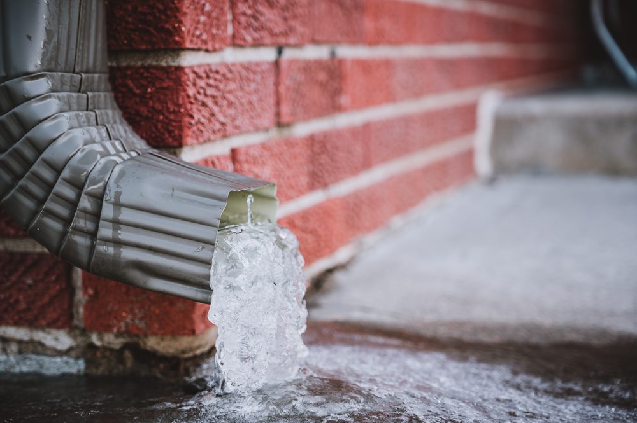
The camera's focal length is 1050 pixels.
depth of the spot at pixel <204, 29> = 83.9 cm
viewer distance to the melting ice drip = 79.2 cm
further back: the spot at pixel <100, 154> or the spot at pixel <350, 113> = the spot at pixel <350, 113>
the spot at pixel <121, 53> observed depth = 83.1 cm
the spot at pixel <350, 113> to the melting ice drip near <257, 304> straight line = 36.0 cm
